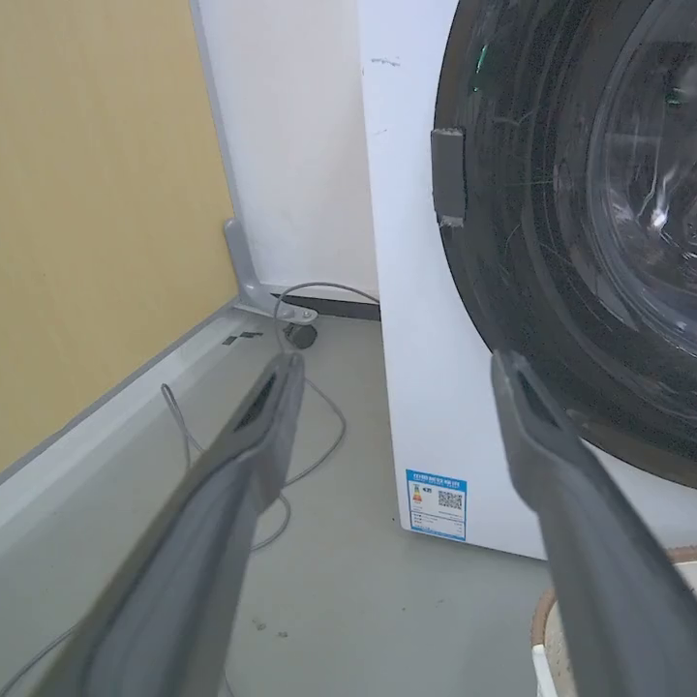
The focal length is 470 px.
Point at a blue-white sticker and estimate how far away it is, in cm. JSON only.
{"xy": [435, 492], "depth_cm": 53.0}
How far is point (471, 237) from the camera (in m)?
0.324
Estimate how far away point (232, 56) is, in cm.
85.4
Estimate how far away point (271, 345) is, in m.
1.047
